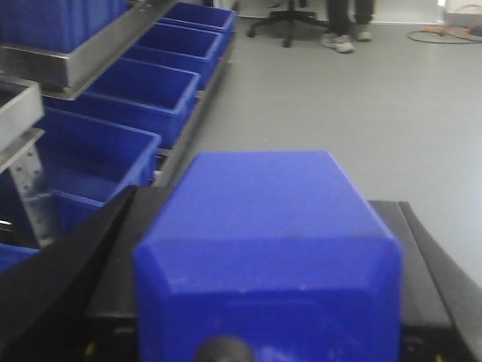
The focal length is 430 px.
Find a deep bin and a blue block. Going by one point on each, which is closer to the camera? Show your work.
Deep bin: pixel (148, 97), depth ≈ 176.9 cm
Blue block: pixel (265, 251), depth ≈ 7.0 cm
Compare the depths: 7.0 < 176.9
Closer: blue block
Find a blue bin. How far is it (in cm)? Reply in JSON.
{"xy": [46, 13], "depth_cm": 84.0}
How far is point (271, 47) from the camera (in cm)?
299.2
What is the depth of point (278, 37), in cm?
315.0
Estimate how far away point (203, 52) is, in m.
2.124
